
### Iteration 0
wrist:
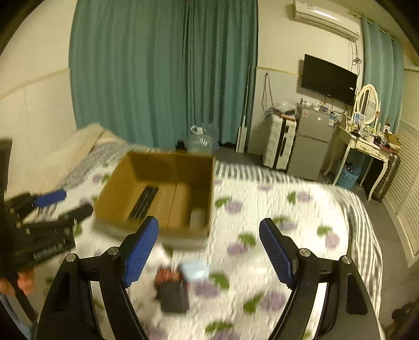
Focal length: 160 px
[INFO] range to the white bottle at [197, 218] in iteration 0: 34 cm
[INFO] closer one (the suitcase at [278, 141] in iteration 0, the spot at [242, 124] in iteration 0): the suitcase at [278, 141] in iteration 0

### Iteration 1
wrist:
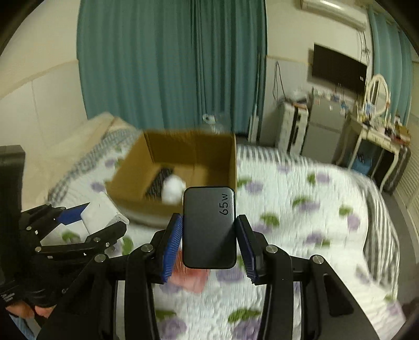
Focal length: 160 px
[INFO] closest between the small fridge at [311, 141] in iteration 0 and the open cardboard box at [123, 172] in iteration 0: the open cardboard box
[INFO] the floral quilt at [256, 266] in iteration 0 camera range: 25 cm
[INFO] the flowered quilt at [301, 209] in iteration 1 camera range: 29 cm
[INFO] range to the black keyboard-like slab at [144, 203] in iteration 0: 38 cm
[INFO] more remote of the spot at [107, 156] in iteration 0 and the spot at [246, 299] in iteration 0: the spot at [107, 156] in iteration 0
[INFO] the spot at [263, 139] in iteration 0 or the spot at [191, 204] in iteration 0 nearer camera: the spot at [191, 204] in iteration 0
